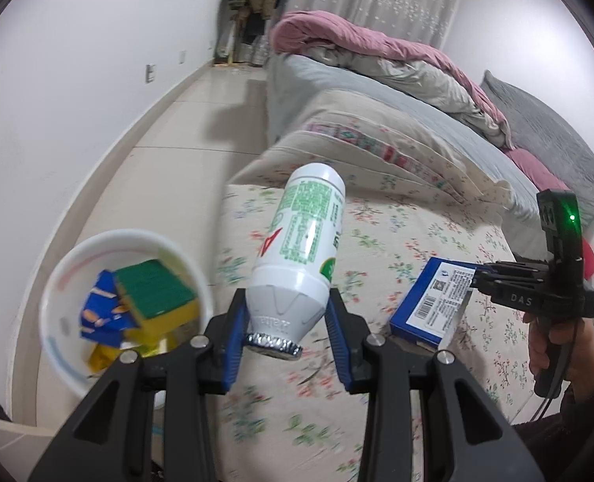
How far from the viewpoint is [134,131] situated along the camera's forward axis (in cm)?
74.8

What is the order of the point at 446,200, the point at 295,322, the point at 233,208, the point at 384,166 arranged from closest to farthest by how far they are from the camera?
1. the point at 295,322
2. the point at 233,208
3. the point at 384,166
4. the point at 446,200

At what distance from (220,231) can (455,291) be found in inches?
9.63

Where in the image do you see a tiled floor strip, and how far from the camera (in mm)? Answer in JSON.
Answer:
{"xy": [158, 145], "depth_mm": 818}

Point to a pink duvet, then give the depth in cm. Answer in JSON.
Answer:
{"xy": [374, 52], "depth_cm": 77.4}

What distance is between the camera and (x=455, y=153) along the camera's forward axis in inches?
13.58

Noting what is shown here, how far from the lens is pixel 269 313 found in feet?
0.309

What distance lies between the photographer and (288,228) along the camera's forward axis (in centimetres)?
11.6

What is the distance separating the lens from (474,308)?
0.853ft

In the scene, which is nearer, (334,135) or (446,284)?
(446,284)

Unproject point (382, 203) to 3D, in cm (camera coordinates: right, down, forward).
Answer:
(12.6, -5.5, 34.0)

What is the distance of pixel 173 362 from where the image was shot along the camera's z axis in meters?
0.064

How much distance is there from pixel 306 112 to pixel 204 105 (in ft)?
3.828

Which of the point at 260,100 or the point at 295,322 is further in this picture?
the point at 260,100

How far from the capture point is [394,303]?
0.234m

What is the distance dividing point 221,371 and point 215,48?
2.787 metres

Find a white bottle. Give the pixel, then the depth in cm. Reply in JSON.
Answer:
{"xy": [302, 256], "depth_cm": 10.7}

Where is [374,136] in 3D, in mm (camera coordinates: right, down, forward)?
(103, -137, 287)

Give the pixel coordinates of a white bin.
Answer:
(66,302)

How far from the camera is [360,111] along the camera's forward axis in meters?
0.287

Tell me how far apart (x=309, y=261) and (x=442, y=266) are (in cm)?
18.2
